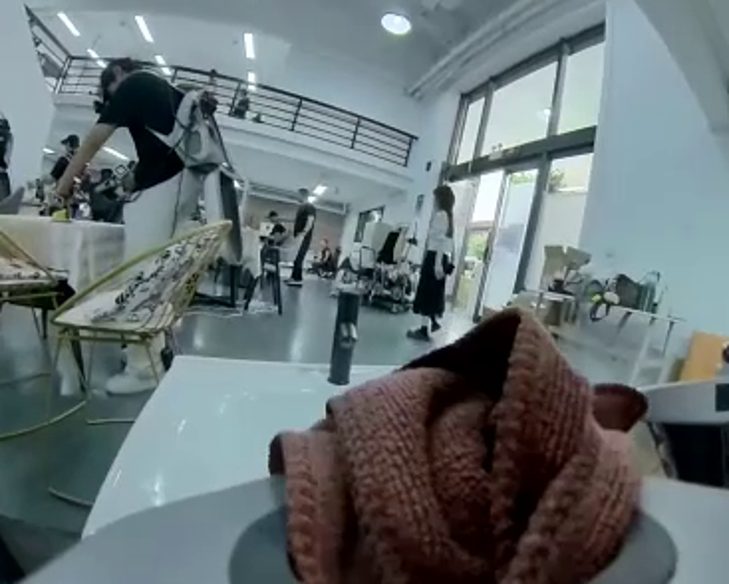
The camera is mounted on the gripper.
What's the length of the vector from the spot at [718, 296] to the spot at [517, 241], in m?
2.489 m
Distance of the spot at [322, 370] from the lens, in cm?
60.9 cm
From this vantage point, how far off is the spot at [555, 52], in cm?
305.2 cm
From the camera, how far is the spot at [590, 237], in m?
2.248 m
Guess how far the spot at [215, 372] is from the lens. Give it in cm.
52.8 cm
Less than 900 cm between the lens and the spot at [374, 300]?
yep
